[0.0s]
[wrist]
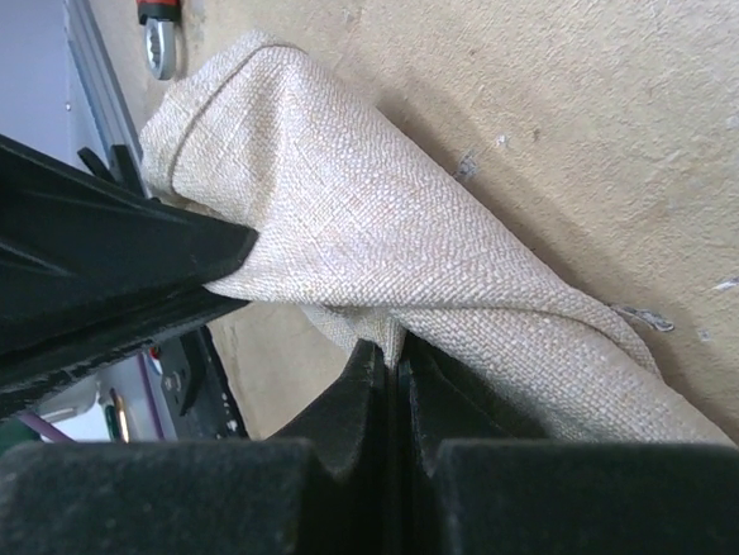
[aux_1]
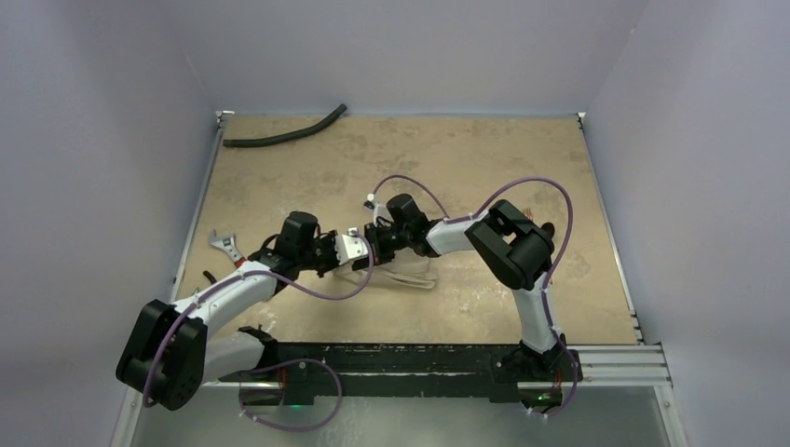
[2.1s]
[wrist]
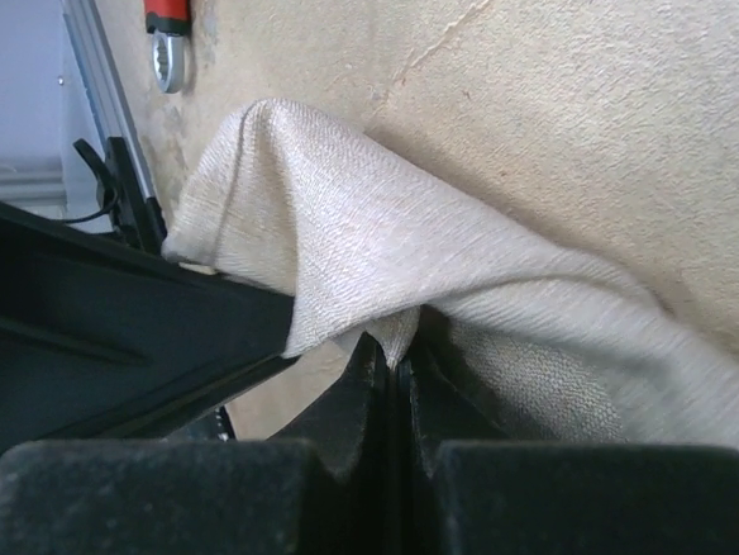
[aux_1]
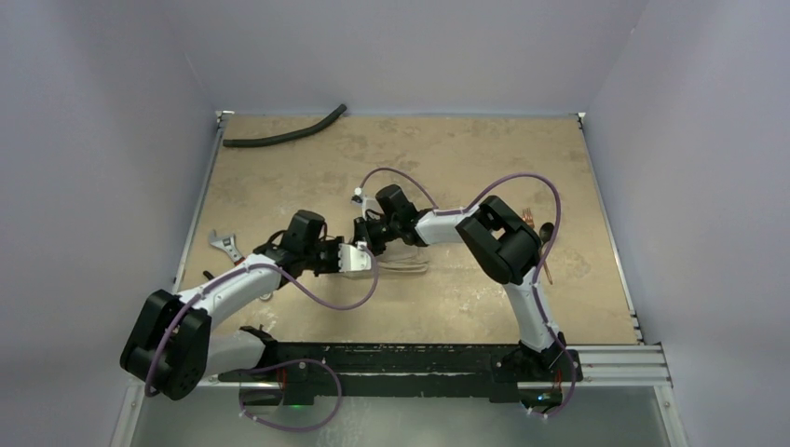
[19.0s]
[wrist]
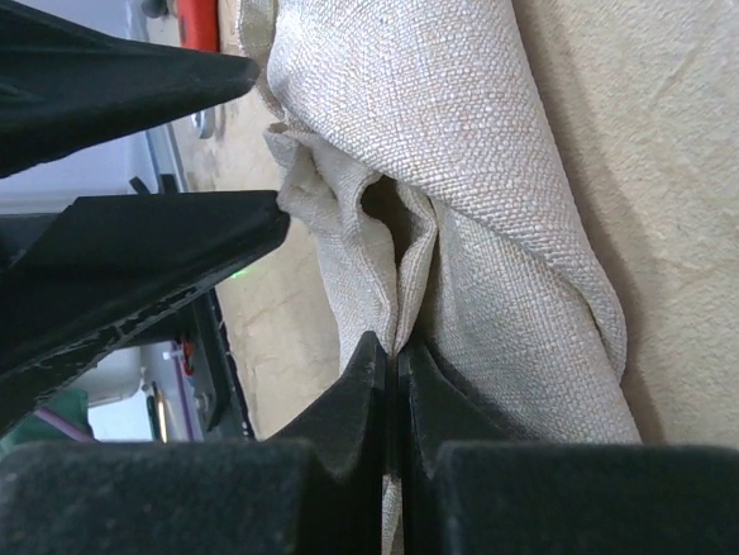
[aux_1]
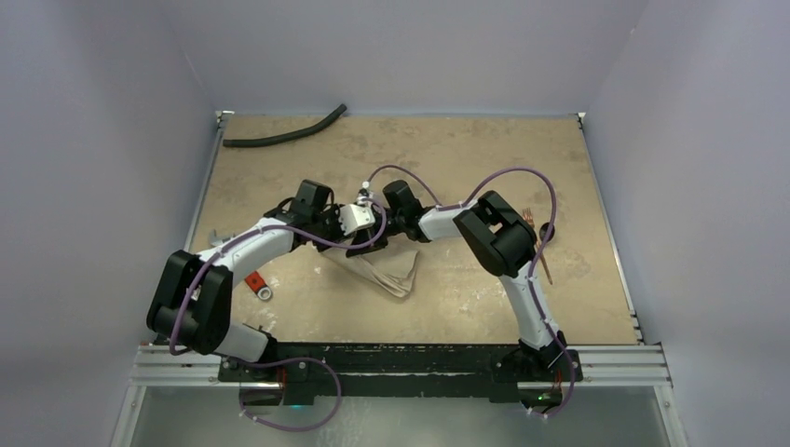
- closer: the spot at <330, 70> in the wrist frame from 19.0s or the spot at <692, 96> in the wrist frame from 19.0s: spot at <692, 96> in the wrist frame from 19.0s
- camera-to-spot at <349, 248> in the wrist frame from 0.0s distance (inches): 4.3
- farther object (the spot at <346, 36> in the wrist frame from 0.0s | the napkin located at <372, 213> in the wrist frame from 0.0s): spot at <346, 36> in the wrist frame from 0.0s
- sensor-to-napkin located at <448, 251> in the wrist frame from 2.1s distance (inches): 4.1
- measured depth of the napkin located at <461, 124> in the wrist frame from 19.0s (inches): 3.8
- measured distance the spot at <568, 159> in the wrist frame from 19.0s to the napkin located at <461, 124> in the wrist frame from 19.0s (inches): 0.9
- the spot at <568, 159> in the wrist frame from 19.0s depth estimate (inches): 4.0
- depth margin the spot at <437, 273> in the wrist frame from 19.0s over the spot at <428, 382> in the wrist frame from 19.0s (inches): 0.9
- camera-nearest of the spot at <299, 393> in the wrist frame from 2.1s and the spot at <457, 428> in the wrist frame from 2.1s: spot at <457, 428> in the wrist frame from 2.1s
